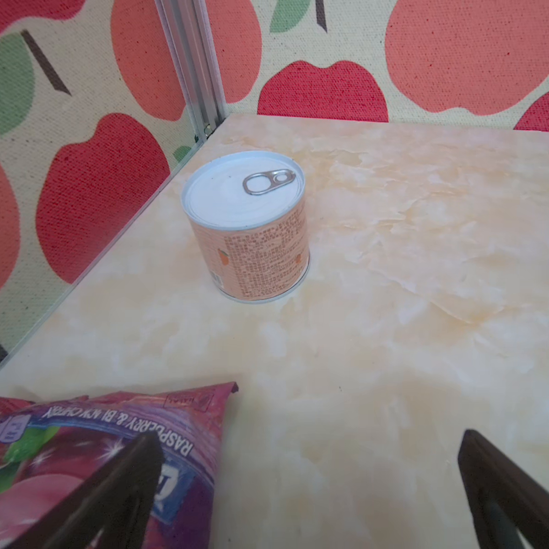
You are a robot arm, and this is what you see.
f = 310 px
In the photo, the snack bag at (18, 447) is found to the left of the gripper.
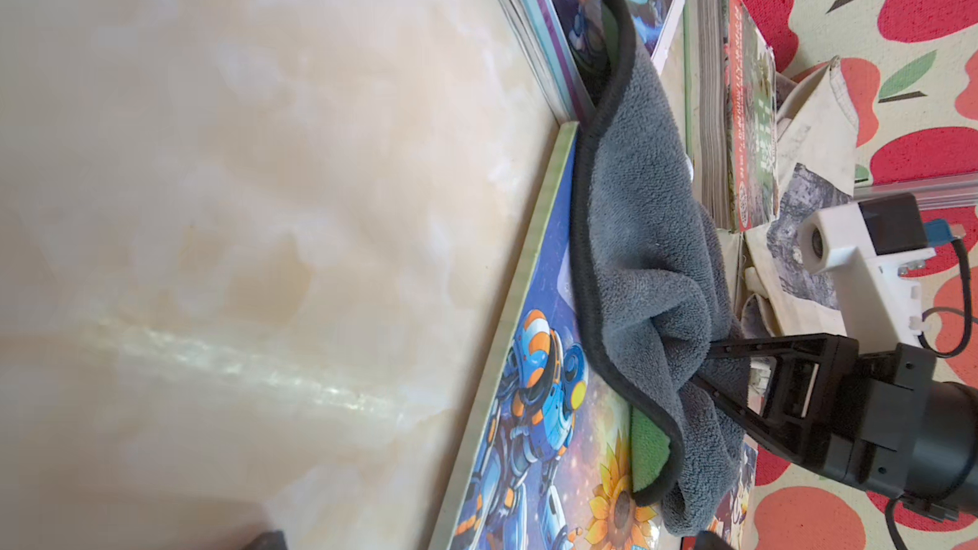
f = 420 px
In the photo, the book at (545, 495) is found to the right of the gripper.
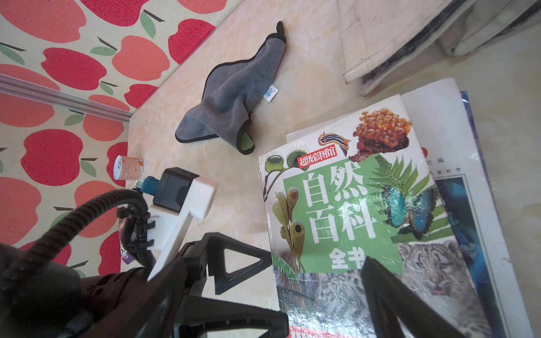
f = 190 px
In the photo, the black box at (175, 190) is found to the left of the gripper.
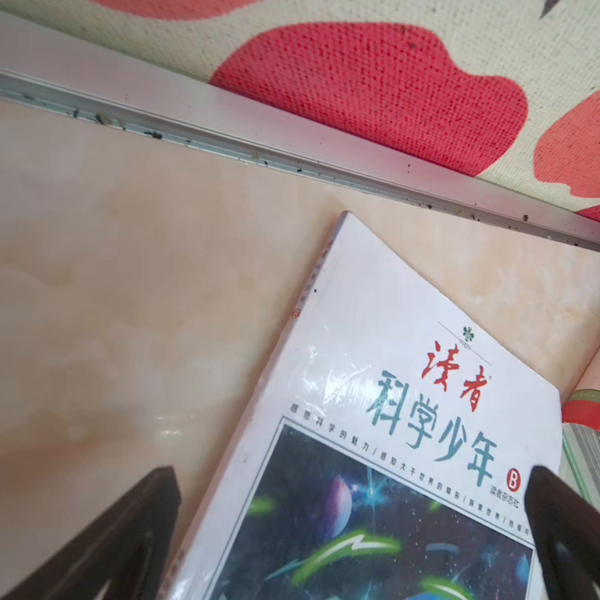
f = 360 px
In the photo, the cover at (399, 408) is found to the right of the gripper.
